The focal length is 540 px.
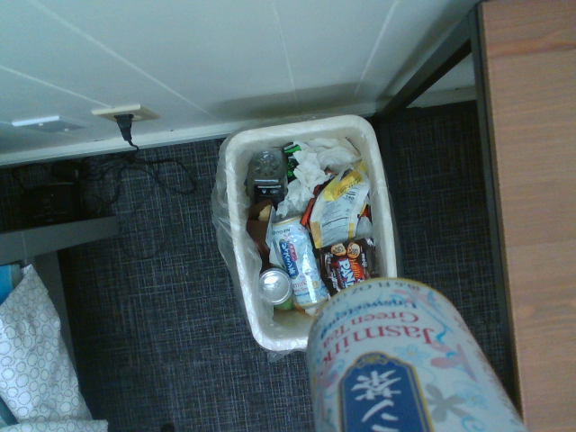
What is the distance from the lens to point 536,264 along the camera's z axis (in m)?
0.409

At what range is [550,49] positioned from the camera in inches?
15.69

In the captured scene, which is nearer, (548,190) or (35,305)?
(548,190)

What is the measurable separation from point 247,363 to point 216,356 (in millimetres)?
71

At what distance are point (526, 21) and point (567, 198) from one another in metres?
0.132

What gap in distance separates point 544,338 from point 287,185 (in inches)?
20.72

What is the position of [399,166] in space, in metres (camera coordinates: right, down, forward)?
(0.236, -0.107, 1.153)

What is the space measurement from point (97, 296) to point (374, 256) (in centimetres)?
66.2

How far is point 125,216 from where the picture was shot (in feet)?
3.919

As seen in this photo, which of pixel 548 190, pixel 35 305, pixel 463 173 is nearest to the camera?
pixel 548 190

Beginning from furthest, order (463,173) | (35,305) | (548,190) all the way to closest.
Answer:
(463,173) > (35,305) > (548,190)

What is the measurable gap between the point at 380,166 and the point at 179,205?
540 millimetres

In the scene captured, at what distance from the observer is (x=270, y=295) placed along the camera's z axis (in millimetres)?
868

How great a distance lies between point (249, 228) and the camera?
0.872 metres

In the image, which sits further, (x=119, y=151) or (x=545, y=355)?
(x=119, y=151)

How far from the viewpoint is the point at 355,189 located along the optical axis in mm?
826

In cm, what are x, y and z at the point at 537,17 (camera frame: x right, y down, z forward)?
(18.1, -14.5, 39.7)

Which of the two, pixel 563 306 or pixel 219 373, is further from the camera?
pixel 219 373

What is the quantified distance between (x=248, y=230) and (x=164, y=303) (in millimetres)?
429

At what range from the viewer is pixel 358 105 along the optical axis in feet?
3.498

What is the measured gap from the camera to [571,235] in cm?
40.7

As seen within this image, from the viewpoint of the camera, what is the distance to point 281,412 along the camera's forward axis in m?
1.225

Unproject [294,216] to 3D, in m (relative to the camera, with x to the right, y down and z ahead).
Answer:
(0.011, -0.001, 0.870)
